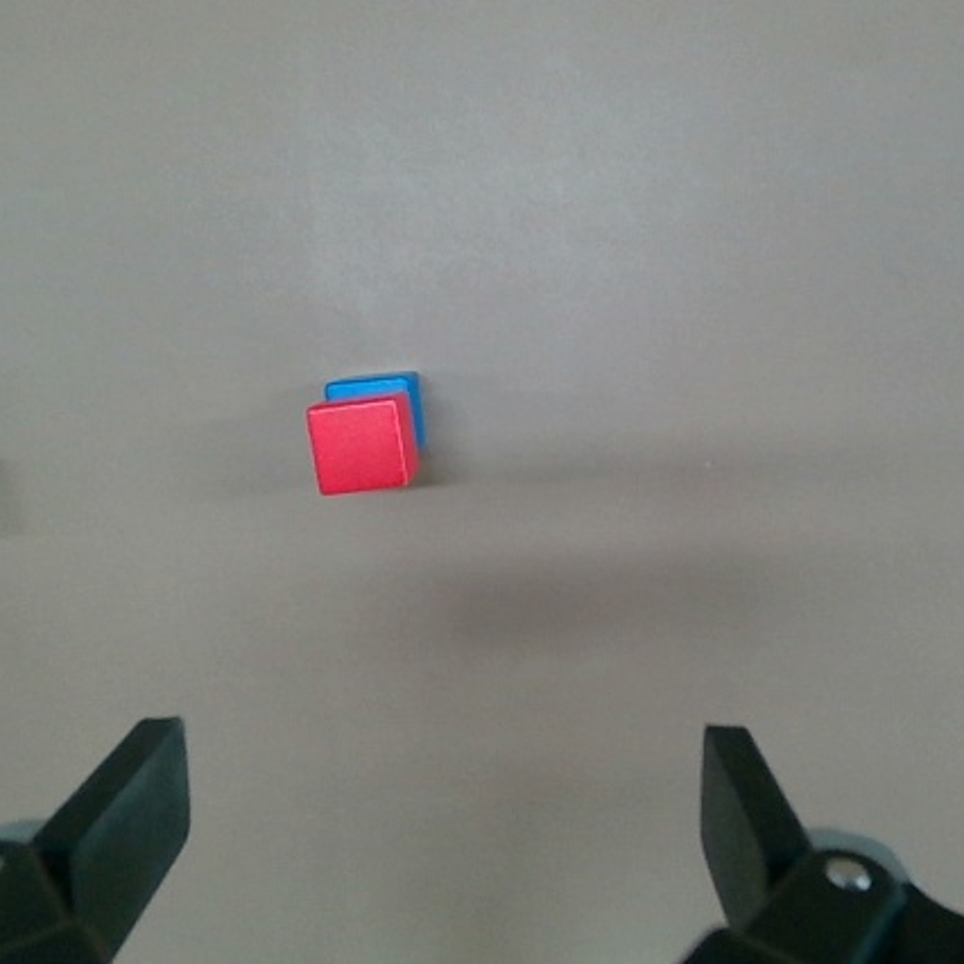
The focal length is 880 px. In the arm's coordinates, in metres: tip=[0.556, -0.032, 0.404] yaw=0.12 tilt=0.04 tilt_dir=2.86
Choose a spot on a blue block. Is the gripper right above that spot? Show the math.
Blue block: at (397, 381)
Going straight down, the gripper lands at: (509, 453)
Gap right in the picture ≈ -0.066 m
Gap up in the picture ≈ 0.049 m
Picture right, in the arm's axes = (cos(yaw), sin(yaw)) = (cos(0.12), sin(0.12)) = (0.993, 0.120)
Picture up, in the arm's axes = (-sin(yaw), cos(yaw)) = (-0.120, 0.993)
Move = gap right × picture right + gap up × picture up = -0.066 × (0.993, 0.120) + 0.049 × (-0.120, 0.993) = (-0.071, 0.041) m
Target = tip + move = (0.556, -0.032) + (-0.071, 0.041) = (0.485, 0.009) m
Distance to move = √((-0.071)² + 0.041²) = 0.082 m
Lined up (within 0.02 m)? 0.082 ≥ 0.02, so no
